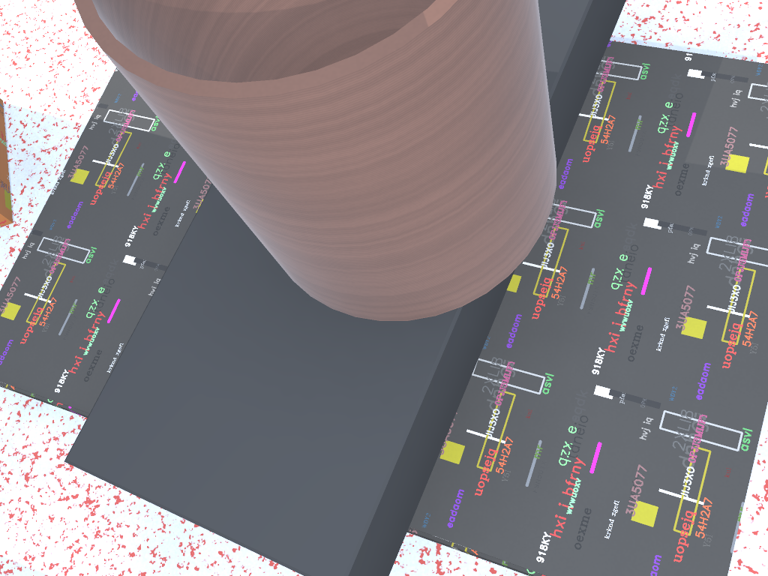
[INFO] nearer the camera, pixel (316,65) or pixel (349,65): pixel (349,65)
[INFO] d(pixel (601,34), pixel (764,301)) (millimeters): 96
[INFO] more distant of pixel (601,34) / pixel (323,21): pixel (601,34)
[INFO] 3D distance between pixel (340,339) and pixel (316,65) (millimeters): 77
